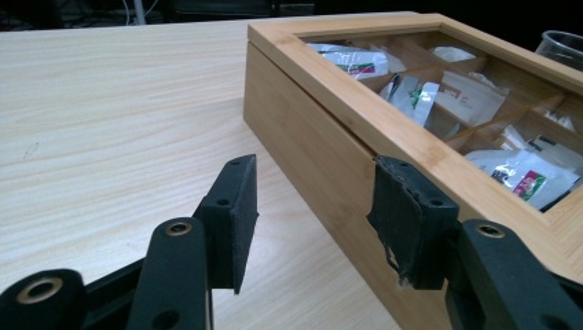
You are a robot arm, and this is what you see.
- Report the depth value at the spot at x=561, y=95.
A. 12.5 cm
B. 24.0 cm
- B.
- The spot at x=569, y=231 or the spot at x=553, y=124: which one is farther away from the camera?
A. the spot at x=553, y=124
B. the spot at x=569, y=231
- A.
- Quick check: how far is the spot at x=553, y=124 from the spot at x=311, y=157?
A. 16.6 cm
B. 9.3 cm
C. 5.2 cm
- A.
- Which is closest to the camera between the spot at x=311, y=157 and the spot at x=274, y=139?
A. the spot at x=274, y=139
B. the spot at x=311, y=157
- B.
- How far from the camera would you say the spot at x=220, y=209 is?
A. 7.3 cm
B. 16.0 cm
C. 35.1 cm
- A.
- the depth at the spot at x=106, y=162?
A. 7.1 cm
B. 21.6 cm
C. 37.6 cm
D. 12.4 cm
- B.
- Determine the distance from the spot at x=106, y=162 to the spot at x=569, y=231.
A. 40.1 cm
B. 61.9 cm
C. 26.0 cm
- C.
